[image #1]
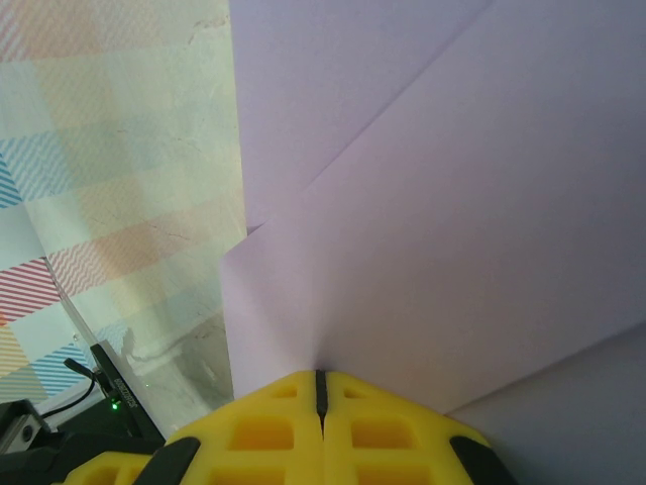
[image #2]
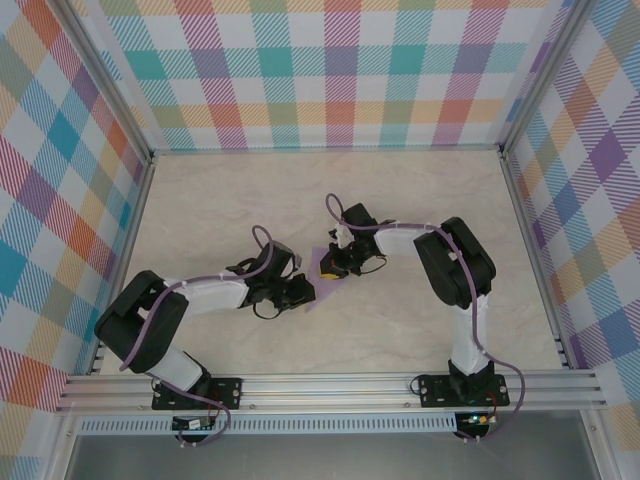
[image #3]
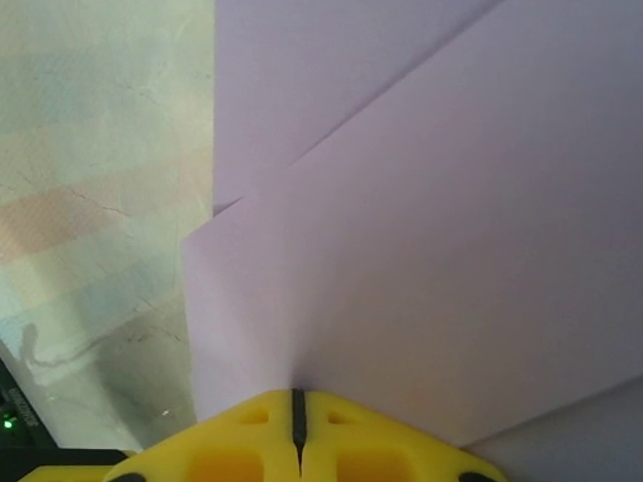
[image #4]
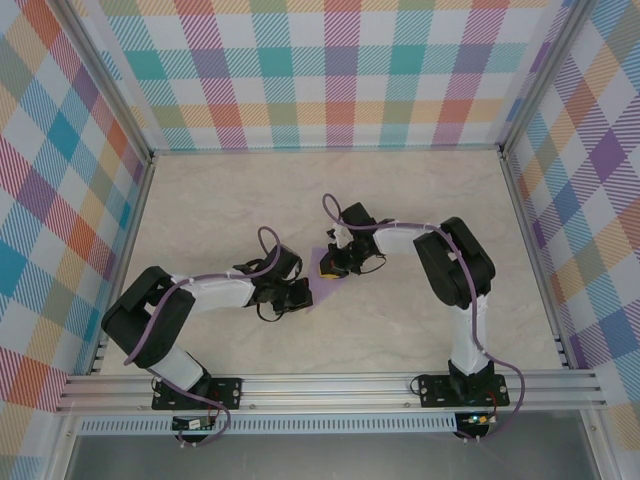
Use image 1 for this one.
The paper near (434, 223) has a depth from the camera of 5.5 centimetres.
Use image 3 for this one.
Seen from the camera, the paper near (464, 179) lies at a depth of 5.6 centimetres.
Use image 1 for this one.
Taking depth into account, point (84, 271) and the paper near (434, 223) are 33.4 centimetres apart.
